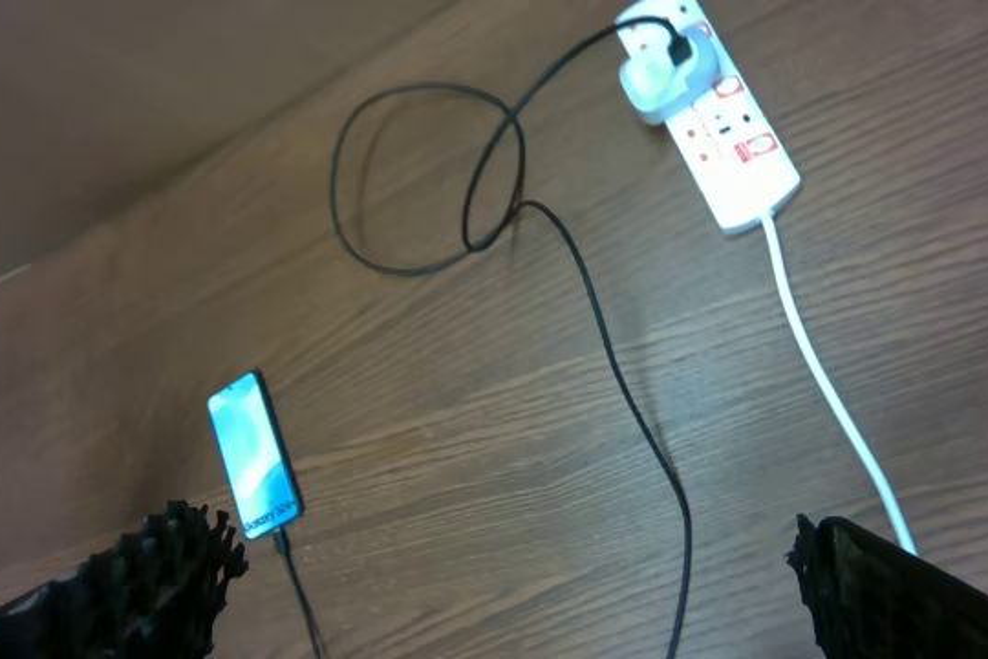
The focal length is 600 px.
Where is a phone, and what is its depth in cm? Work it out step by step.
Pixel: (255, 456)
Edge pixels: (232, 383), (275, 527)
Apparent span = √((275 - 232)² + (527 - 383)²) = 150 px
Real span ≈ 15.4 cm
Distance from the camera = focal length · real span / apparent span = 600 · 15.4 / 150 = 61.6 cm
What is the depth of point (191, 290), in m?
0.667
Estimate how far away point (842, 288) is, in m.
0.421
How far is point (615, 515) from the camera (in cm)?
46.4
